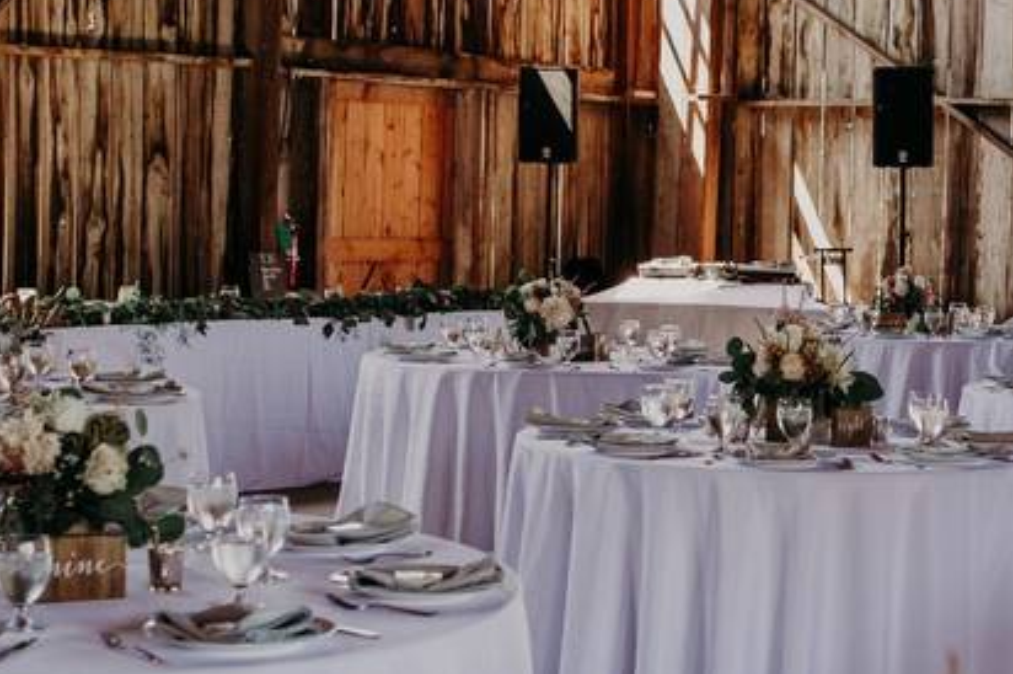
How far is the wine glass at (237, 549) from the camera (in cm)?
319.7
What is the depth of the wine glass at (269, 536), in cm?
326.2
